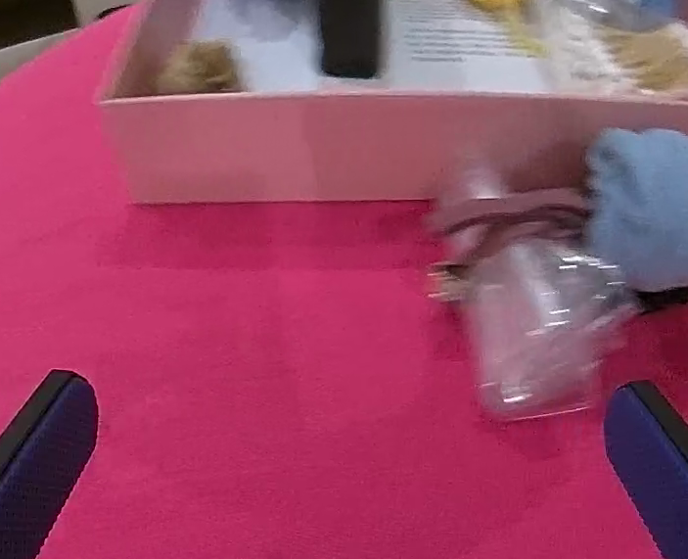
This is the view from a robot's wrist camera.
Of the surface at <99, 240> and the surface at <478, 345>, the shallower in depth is the surface at <478, 345>.
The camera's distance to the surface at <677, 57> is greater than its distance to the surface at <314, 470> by 7 cm.
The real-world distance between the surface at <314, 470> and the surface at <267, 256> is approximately 8 cm.
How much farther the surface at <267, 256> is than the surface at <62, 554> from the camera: 6 cm.
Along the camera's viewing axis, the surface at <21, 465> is 8 cm out.
